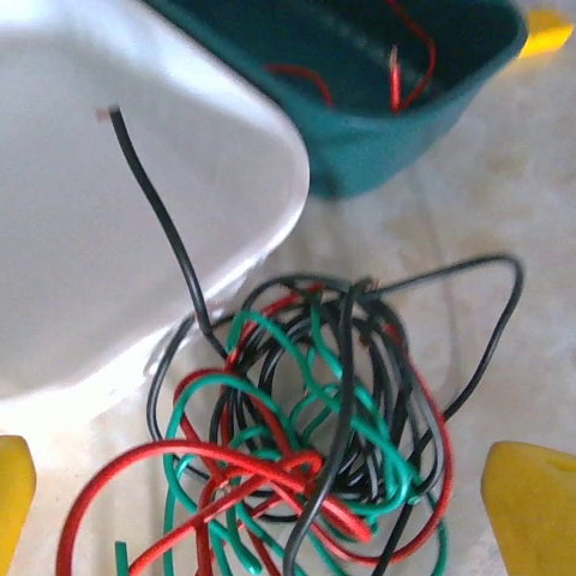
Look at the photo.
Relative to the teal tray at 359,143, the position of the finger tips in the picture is lower.
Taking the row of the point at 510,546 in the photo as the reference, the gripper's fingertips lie above it.
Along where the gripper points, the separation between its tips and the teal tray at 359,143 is 0.144 m.
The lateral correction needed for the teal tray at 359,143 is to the right.
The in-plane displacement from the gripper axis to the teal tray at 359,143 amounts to 0.044 m right and 0.040 m up.
